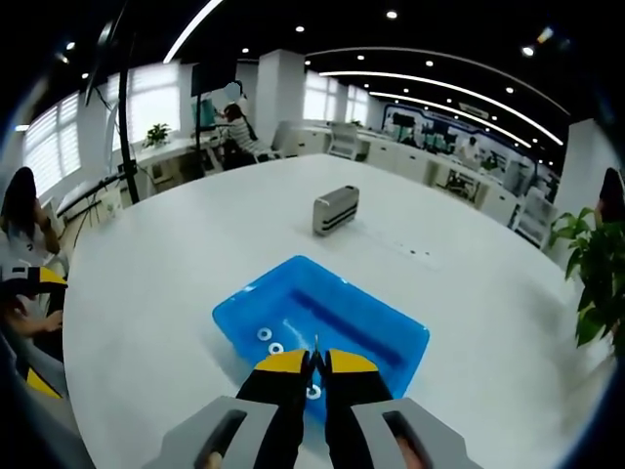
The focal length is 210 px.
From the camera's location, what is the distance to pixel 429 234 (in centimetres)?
41.7

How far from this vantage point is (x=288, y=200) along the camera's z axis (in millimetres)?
486

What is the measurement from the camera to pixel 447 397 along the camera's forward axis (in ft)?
0.475

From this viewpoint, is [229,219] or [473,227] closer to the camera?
[229,219]

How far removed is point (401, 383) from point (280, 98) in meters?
4.413

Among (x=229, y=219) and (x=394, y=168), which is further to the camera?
(x=394, y=168)

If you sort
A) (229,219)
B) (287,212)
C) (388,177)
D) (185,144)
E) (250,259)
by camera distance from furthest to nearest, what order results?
(185,144), (388,177), (287,212), (229,219), (250,259)

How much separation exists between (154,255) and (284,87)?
4282 mm

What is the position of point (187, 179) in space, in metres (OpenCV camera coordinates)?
(-1.572, -0.871, 2.083)

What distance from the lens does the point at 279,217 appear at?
1.360ft

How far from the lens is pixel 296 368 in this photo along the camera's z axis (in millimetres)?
79

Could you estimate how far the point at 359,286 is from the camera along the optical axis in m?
0.278

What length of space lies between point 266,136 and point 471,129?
202.63 inches

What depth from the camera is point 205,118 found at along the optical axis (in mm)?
1260

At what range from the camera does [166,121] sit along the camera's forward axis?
2.677m

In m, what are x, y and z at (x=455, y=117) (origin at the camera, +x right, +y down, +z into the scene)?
(3.778, -3.558, 3.719)

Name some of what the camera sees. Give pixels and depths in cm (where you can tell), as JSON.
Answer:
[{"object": "blue container", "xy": [386, 337], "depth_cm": 19.3}, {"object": "thin metal tweezers", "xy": [315, 344]}]

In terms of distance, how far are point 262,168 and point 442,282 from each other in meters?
0.695
